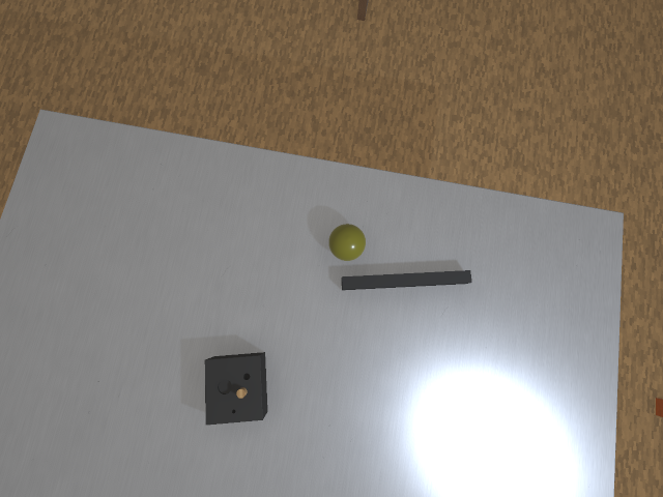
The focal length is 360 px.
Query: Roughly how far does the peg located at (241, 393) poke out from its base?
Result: 1.0 cm
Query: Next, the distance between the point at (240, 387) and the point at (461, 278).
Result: 35.8 cm
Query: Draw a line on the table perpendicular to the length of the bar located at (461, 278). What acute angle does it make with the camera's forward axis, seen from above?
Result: 3°
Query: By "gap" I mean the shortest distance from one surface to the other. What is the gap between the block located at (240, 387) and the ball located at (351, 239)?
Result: 17.8 cm
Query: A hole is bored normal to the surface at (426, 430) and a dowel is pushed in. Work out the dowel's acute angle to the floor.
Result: 90°
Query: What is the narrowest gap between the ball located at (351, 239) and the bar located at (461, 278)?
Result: 2.4 cm
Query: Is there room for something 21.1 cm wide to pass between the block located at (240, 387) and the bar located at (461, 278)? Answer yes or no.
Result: No
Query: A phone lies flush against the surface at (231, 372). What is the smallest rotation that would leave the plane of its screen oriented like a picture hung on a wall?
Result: 90°
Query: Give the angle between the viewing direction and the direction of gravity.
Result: 10°
